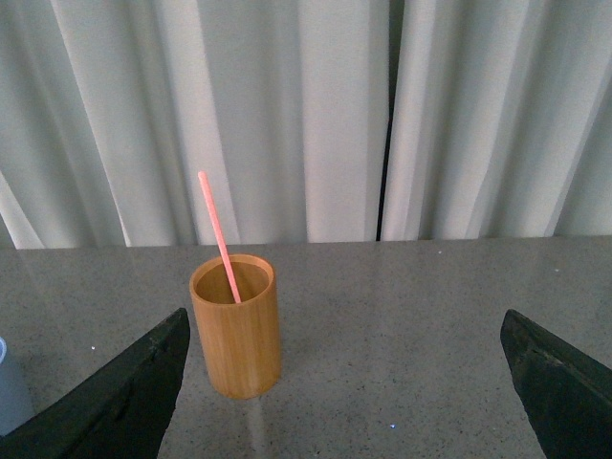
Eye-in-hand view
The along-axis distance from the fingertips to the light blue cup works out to 6 inches.
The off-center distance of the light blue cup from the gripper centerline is 11 inches to the left.
